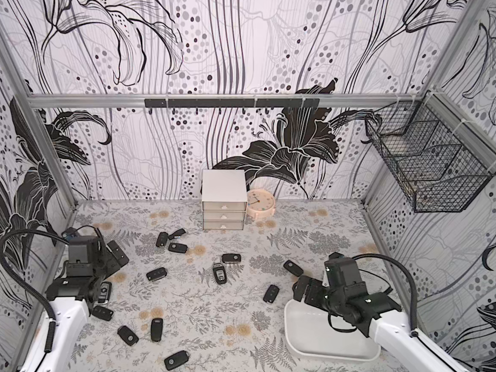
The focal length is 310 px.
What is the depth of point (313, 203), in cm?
124.1
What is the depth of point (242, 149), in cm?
110.0
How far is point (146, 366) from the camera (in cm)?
84.7
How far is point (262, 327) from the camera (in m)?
0.908
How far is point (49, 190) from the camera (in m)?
1.121
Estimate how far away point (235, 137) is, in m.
1.066
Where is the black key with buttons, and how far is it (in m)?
(161, 272), 1.019 m
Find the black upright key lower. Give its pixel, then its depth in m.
(156, 323), 0.903 m
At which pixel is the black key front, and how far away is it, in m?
(174, 361), 0.835 m
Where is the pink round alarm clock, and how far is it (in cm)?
(259, 201), 119.5 cm
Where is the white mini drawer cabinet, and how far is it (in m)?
(224, 191), 1.069 m
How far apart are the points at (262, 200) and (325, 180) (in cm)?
25.6
